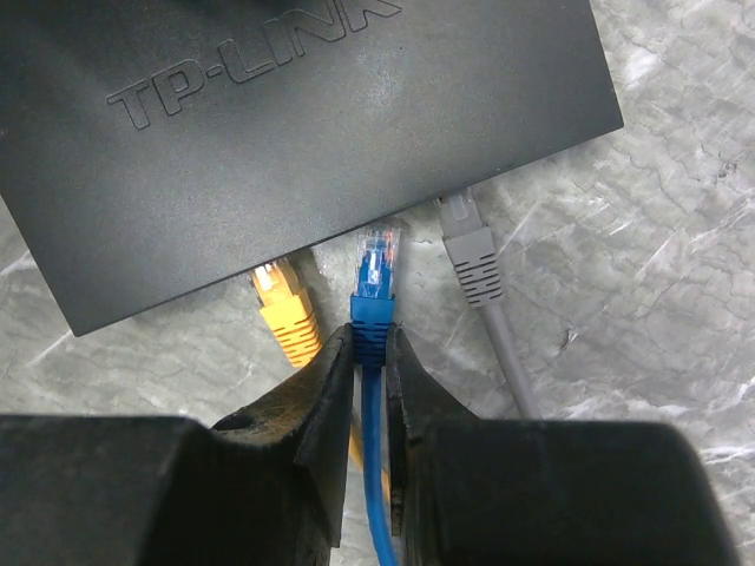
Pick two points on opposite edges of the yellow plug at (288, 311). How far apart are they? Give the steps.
Actual size ≈ 1.4 cm
Edge pixels: (268, 324), (309, 299)
Apparent size = √((309 - 268)² + (324 - 299)²) = 48 px
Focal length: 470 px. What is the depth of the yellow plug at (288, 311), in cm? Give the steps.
Depth = focal length · actual size / apparent size = 470 · 1.4 / 48 = 13.7 cm
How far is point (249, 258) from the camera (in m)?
0.12
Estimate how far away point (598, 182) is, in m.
0.14
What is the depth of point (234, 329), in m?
0.16
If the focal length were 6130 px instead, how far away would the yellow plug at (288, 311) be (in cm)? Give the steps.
Depth = focal length · actual size / apparent size = 6130 · 1.4 / 48 = 178.8 cm
